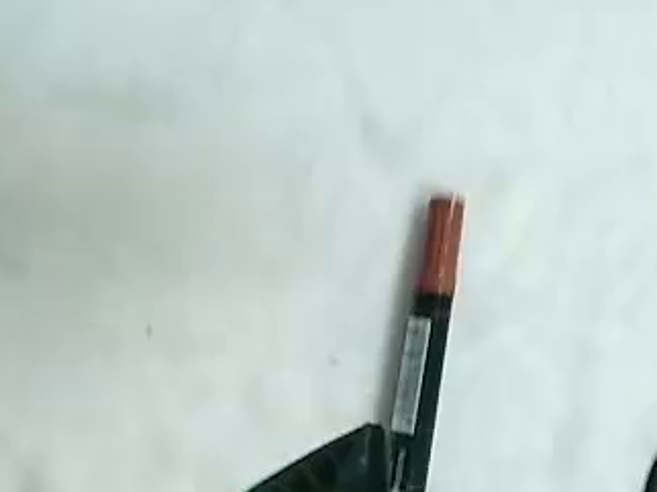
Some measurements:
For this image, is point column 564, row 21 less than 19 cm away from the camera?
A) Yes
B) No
B
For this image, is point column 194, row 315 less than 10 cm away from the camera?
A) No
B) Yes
A
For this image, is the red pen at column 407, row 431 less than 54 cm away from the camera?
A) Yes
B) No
A
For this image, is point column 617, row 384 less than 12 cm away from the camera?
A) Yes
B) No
B
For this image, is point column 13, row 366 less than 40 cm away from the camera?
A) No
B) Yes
B
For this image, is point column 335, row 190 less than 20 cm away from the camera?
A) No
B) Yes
A
